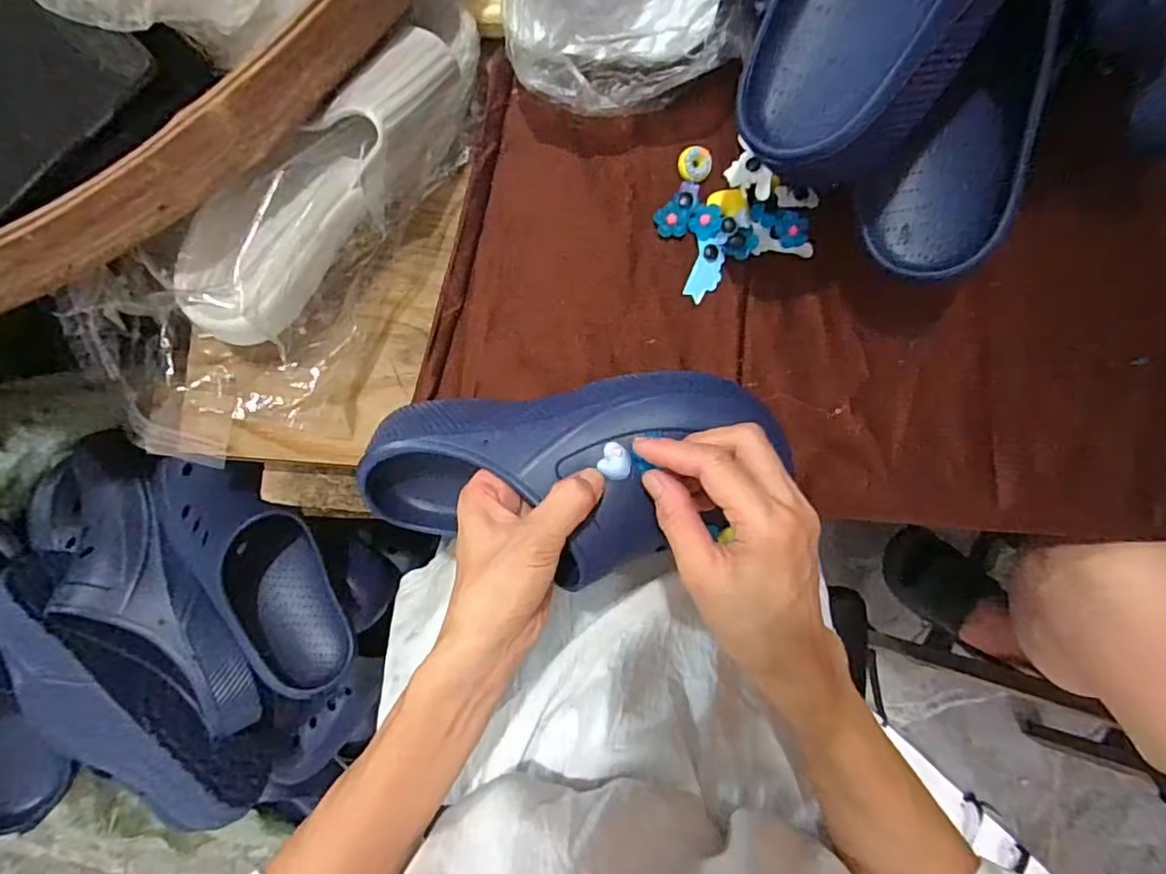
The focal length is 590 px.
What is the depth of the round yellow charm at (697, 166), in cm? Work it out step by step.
Edges: (694, 145), (694, 183)
Physical span ≈ 2.7 cm
Span in the image = 183 - 145 = 38 px
Depth = focal length * physical span / span in the image = 590 * 2.7 / 38 = 41.9 cm
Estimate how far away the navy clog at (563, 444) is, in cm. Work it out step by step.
Edges: (372, 511), (792, 455)
Physical span ≈ 25.1 cm
Span in the image = sqrt((792 - 372)^2 + (511 - 455)^2) = 424 px
Depth = focal length * physical span / span in the image = 590 * 25.1 / 424 = 34.9 cm
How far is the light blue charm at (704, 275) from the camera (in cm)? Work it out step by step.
Edges: (715, 241), (695, 304)
Physical span ≈ 4.7 cm
Span in the image = sqrt((715 - 695)^2 + (304 - 241)^2) = 66 px
Depth = focal length * physical span / span in the image = 590 * 4.7 / 66 = 42.0 cm
